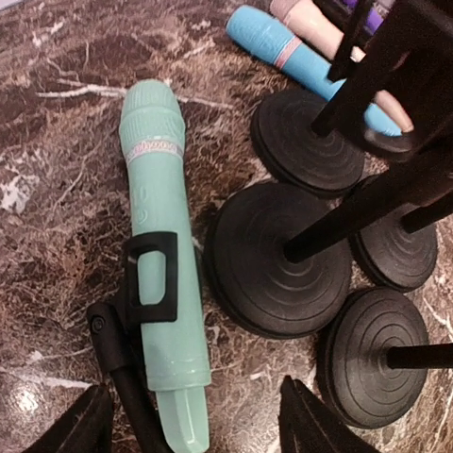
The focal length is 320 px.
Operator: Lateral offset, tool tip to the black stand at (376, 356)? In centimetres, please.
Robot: right by 13.0
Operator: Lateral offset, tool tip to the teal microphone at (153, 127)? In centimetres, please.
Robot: left by 2.5
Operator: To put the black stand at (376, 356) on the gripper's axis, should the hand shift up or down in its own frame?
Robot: down
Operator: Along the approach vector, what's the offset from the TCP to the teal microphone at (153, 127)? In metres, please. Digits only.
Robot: 0.138
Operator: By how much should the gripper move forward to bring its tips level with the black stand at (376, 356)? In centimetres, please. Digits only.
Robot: 7.6
